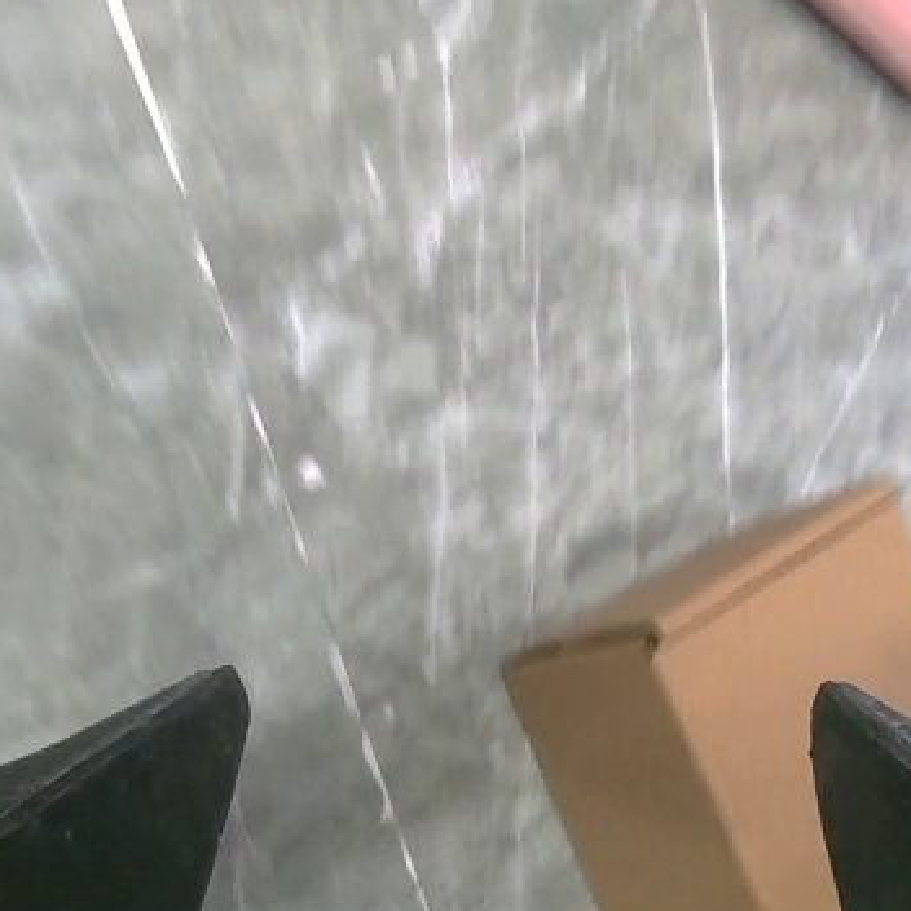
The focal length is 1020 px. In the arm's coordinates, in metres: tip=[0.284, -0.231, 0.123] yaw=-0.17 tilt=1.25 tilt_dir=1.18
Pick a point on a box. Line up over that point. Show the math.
Box: pixel (661, 707)
Going straight down, the gripper lands at: (282, 762)
Error right in the image ≈ 0.064 m
Error up in the image ≈ 0.012 m
Image right, in the arm's axes = (cos(yaw), sin(yaw)) = (cos(-0.17), sin(-0.17)) = (0.986, -0.169)
Image up, in the arm's axes = (-sin(yaw), cos(yaw)) = (0.169, 0.986)
Move = error right · image right + error up · image up = 0.064 · (0.986, -0.169) + 0.012 · (0.169, 0.986) = (0.065, 0.001) m
Goal = tip + move = (0.284, -0.231) + (0.065, 0.001) = (0.349, -0.230) m
Length of the move = √(0.065² + 0.001²) = 0.065 m
Lined up before the move (within 0.02 m)? 0.065 ≥ 0.02, so no
